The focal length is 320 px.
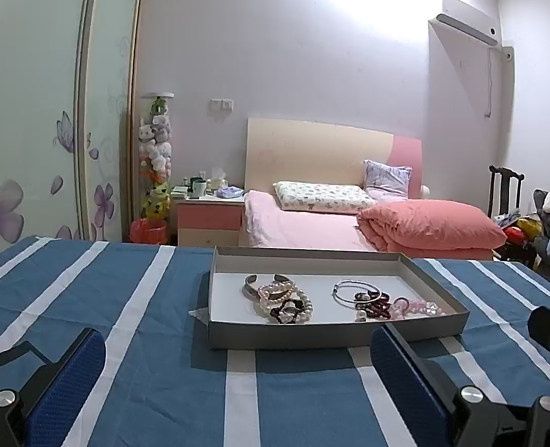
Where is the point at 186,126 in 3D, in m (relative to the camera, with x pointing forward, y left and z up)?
(2.232, 0.644, 0.725)

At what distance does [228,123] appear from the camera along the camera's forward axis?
7.470 ft

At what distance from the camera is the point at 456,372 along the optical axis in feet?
0.928

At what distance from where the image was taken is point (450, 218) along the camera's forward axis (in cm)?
136.9

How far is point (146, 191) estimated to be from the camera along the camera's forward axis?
2.176m

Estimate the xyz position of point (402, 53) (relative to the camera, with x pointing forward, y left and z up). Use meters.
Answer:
(2.301, -1.120, 1.447)

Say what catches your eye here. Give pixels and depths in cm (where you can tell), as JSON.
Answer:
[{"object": "thin silver bangle", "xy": [356, 288]}, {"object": "blue striped tablecloth", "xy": [136, 392], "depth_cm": 22.5}, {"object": "shallow grey tray", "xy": [335, 333], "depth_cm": 31.2}]

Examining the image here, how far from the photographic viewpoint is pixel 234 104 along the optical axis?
2249mm

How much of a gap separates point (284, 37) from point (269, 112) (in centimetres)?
62.8

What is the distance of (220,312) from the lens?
367 mm

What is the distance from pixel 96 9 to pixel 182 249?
1600 mm

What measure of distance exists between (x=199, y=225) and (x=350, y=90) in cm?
156.6

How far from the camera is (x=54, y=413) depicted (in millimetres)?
58

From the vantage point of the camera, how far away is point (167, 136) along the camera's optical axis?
6.803 feet

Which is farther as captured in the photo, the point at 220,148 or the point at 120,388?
the point at 220,148

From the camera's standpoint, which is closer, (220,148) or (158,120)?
(158,120)

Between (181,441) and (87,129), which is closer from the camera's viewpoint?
(181,441)

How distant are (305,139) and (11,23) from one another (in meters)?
2.016
